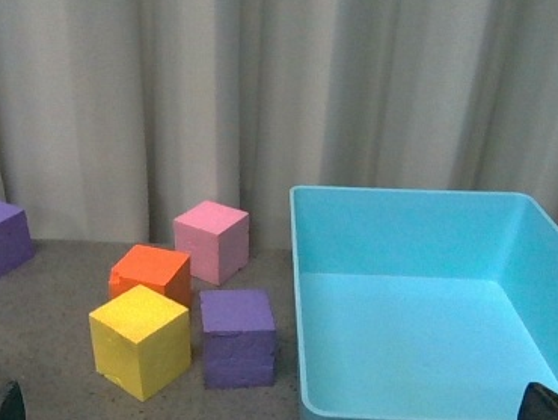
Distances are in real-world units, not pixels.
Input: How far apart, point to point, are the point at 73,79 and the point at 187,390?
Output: 35.0 centimetres
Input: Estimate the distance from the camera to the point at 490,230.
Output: 65.4 centimetres
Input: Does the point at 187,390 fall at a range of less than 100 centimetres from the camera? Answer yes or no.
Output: Yes
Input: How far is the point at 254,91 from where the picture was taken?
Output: 69.0 centimetres
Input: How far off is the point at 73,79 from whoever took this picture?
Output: 62.6 centimetres
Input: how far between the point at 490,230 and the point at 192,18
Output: 37.7 centimetres
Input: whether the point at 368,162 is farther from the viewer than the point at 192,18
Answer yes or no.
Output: Yes
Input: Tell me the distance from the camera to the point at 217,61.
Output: 63.1 centimetres
